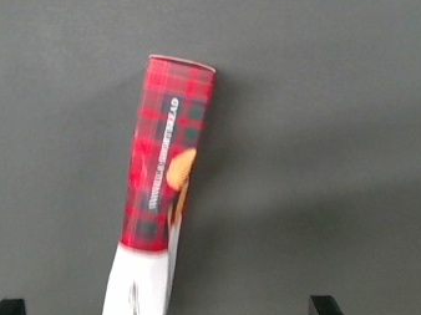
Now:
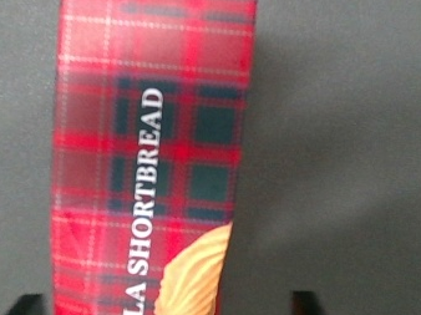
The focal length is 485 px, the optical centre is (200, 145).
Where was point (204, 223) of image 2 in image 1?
[187, 147]
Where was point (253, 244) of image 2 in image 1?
[206, 177]
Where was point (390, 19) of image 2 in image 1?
[288, 71]
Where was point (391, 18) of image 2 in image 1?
[289, 71]
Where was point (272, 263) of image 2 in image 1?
[214, 188]
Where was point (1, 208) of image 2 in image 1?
[77, 142]
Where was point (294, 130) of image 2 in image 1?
[234, 121]
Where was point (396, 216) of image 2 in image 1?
[280, 171]
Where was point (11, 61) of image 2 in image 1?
[93, 67]
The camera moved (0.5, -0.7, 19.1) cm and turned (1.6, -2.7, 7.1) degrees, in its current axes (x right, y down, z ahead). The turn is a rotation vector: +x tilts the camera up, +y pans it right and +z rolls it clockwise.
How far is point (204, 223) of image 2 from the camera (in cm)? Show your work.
In image 1: (187, 147)
Lens distortion: small
With the camera's turn undone = (187, 147) rotated by (-1.6, 2.7, -7.1) degrees = (211, 161)
Parallax in y = 161 - 223 = -62 px
Pixels from centre = 161 - 145 = 16 px
Depth = (focal length · move down - pixels from centre · move ahead) / parallax = (485 · (-0.7) - 16 · 19.1) / (-62) = (-339.5 - 305.6) / (-62) = -645.1 / (-62) = 10.4 cm
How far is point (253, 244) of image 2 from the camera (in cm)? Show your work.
In image 1: (206, 177)
Lens distortion: small
With the camera's turn undone = (206, 177) rotated by (-1.6, 2.7, -7.1) degrees = (234, 188)
Parallax in y = 188 - 244 = -56 px
Pixels from centre = 188 - 145 = 43 px
Depth = (focal length · move down - pixels from centre · move ahead) / parallax = (485 · (-0.7) - 43 · 19.1) / (-56) = (-339.5 - 821.3) / (-56) = -1160.8 / (-56) = 20.7 cm
